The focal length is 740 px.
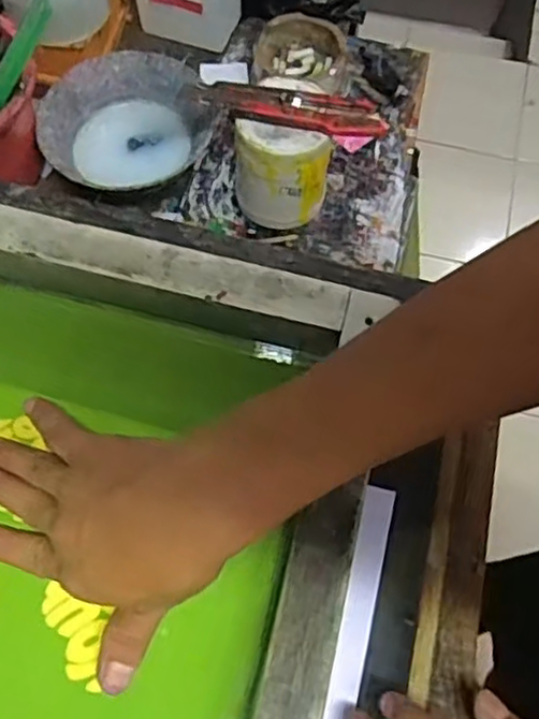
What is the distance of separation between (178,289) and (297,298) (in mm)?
71

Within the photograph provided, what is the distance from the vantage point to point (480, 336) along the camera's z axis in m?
0.300

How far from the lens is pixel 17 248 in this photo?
0.447 metres

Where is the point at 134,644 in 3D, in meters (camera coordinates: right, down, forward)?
(-0.069, 0.142, 0.387)

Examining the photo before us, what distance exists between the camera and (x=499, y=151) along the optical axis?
5.540 feet

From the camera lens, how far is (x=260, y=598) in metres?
0.414

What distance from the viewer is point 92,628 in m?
0.406

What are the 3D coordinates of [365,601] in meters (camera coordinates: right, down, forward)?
(0.053, 0.133, 0.430)

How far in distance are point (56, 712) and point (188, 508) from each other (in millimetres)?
154

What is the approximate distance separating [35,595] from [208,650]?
0.098 m

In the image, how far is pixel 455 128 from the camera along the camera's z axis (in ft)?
5.504

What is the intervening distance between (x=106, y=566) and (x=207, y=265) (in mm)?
186

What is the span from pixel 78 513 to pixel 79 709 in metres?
0.112

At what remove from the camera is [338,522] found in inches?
15.39

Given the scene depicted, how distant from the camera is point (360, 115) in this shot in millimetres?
583

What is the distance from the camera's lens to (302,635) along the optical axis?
0.369 m

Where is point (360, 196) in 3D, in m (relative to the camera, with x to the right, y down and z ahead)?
(0.085, -0.156, 0.693)

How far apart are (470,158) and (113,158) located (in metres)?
1.204

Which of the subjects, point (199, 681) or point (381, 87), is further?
point (381, 87)
